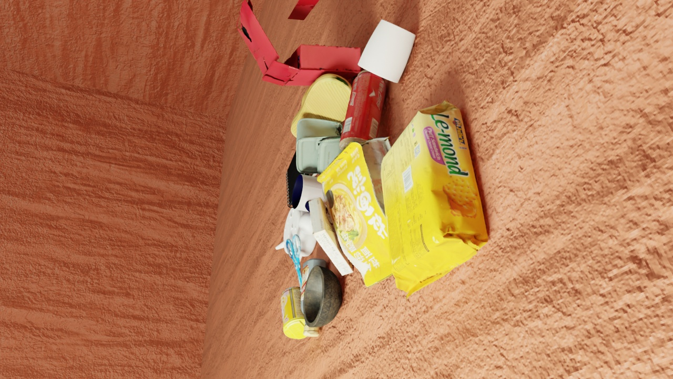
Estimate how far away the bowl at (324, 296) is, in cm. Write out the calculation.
Edges: (327, 267), (315, 327)
True span across the line of sight: about 12.3 cm
Span in the image = sqrt((327 - 315)^2 + (327 - 267)^2) = 61 px
Focal length: about 480 px
Depth = focal length * true span / span in the image = 480 * 12.3 / 61 = 96.8 cm
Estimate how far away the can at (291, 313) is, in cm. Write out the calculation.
Edges: (290, 287), (294, 339)
True span across the line of sight: about 12.0 cm
Span in the image = sqrt((294 - 290)^2 + (339 - 287)^2) = 52 px
Depth = focal length * true span / span in the image = 480 * 12.0 / 52 = 110.8 cm
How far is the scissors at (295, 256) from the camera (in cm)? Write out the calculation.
Edges: (298, 235), (300, 287)
True span across the line of sight: about 12.1 cm
Span in the image = sqrt((300 - 298)^2 + (287 - 235)^2) = 52 px
Depth = focal length * true span / span in the image = 480 * 12.1 / 52 = 111.7 cm
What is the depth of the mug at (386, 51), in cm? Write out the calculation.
Edges: (399, 26), (377, 75)
True span across the line of sight: about 9.9 cm
Span in the image = sqrt((399 - 377)^2 + (75 - 26)^2) = 54 px
Depth = focal length * true span / span in the image = 480 * 9.9 / 54 = 88.0 cm
